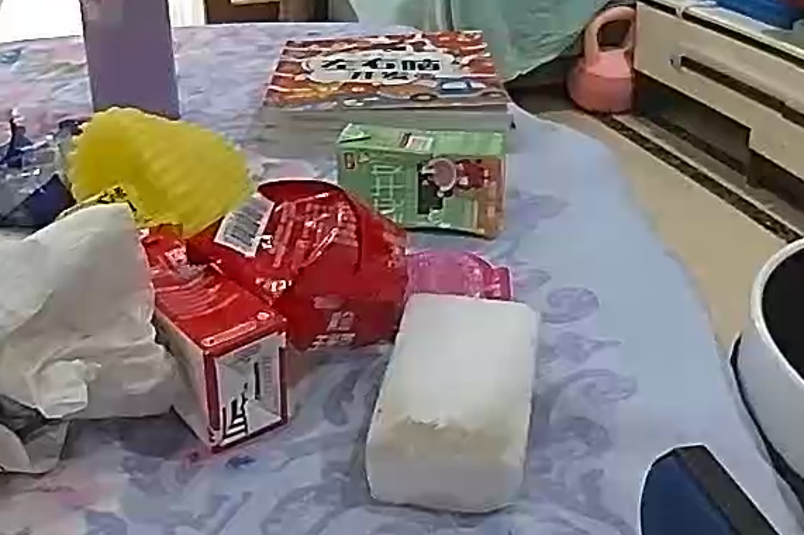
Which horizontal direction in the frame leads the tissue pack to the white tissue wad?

left

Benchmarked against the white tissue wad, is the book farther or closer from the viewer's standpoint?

farther

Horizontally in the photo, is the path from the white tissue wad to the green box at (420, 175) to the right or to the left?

right

